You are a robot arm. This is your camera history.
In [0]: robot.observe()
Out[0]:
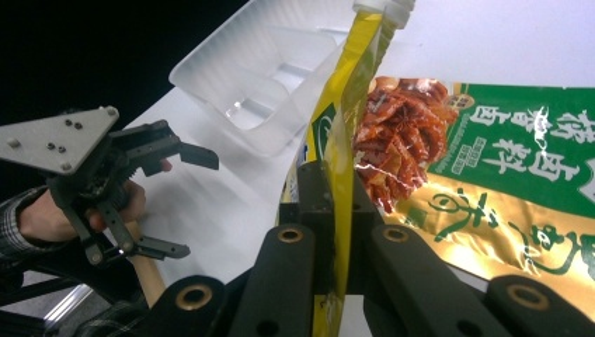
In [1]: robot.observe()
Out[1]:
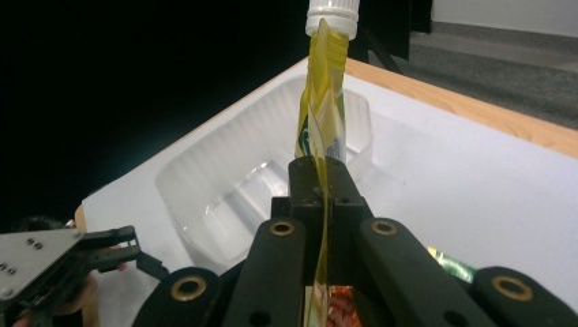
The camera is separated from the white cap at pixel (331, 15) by 11.7 cm.
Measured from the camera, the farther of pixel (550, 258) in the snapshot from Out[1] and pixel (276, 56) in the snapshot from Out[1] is pixel (276, 56) in the snapshot from Out[1].
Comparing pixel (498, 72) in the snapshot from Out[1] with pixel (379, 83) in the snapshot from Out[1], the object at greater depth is pixel (498, 72) in the snapshot from Out[1].
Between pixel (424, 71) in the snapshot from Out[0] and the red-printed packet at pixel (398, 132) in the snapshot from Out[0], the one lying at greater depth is pixel (424, 71) in the snapshot from Out[0].
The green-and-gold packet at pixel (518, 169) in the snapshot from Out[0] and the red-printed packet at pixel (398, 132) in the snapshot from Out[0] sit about 9.3 cm from each other.
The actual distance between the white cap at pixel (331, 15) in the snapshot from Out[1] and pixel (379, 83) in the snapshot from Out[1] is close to 43.6 cm.
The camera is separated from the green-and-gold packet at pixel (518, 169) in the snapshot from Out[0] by 20.8 cm.
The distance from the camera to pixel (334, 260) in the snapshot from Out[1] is 8.0 cm.
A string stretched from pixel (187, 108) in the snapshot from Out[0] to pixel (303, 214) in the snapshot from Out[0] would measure 44.6 cm.
